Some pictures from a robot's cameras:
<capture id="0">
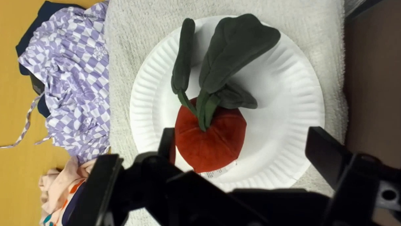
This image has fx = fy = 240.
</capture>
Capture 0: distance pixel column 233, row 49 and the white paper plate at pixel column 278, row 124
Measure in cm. 11.7
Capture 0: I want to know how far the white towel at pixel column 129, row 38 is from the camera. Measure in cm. 29.8
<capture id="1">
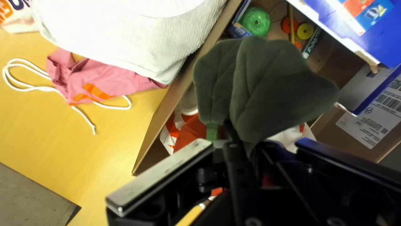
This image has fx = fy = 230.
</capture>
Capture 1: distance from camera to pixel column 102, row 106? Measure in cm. 59.9
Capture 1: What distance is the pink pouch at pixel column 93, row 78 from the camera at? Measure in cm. 51.3
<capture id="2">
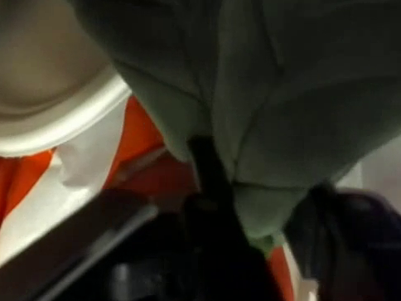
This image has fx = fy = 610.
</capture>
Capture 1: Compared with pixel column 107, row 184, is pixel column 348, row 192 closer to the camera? yes
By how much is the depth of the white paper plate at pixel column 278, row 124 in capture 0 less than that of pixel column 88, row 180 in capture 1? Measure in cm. 41.9
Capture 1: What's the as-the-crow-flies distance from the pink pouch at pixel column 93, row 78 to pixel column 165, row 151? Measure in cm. 22.8
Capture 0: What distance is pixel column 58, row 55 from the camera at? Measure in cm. 39.5
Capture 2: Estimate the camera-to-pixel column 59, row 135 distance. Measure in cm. 19.6
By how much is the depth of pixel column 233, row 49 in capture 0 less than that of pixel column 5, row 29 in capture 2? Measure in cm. 4.0
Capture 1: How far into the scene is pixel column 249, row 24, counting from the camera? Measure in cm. 43.8
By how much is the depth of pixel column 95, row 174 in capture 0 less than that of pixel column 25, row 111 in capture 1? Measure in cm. 51.1
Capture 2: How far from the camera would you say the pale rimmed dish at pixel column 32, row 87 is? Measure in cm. 22.1
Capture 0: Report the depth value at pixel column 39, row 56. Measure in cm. 42.1
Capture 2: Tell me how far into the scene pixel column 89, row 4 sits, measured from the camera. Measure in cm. 15.5
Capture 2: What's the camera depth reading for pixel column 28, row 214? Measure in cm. 19.9
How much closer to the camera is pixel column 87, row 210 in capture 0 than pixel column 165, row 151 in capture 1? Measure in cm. 40.3
